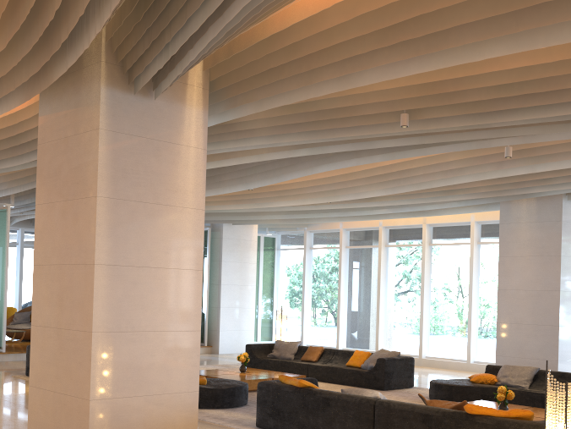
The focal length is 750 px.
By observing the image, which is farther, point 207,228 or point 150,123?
point 207,228

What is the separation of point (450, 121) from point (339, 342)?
41.9ft

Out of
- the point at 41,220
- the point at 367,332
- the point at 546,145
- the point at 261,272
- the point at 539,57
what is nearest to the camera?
the point at 539,57

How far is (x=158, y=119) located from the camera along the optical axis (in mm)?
7497

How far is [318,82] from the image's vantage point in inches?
280

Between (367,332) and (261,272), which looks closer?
(367,332)

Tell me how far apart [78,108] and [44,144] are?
73 centimetres

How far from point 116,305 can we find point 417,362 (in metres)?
12.5

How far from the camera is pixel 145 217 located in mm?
7320

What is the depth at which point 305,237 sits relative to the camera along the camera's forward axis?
21435mm

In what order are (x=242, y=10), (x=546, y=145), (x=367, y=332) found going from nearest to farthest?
(x=242, y=10)
(x=546, y=145)
(x=367, y=332)

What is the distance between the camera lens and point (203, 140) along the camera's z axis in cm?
787

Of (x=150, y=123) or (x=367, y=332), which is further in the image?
(x=367, y=332)

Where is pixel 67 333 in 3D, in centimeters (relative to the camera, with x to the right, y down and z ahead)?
(-209, 115, 716)

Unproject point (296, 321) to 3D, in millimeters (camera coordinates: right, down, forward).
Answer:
(307, 3128, 21679)

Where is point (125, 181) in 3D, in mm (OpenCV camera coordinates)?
(-1518, -307, 7190)

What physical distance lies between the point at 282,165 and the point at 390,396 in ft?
13.8

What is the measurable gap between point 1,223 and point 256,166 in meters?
7.13

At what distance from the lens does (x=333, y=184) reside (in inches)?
562

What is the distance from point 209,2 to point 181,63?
1.40 metres

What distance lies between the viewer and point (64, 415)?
708 centimetres

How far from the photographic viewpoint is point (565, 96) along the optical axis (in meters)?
7.30

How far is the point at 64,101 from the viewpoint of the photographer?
7571mm
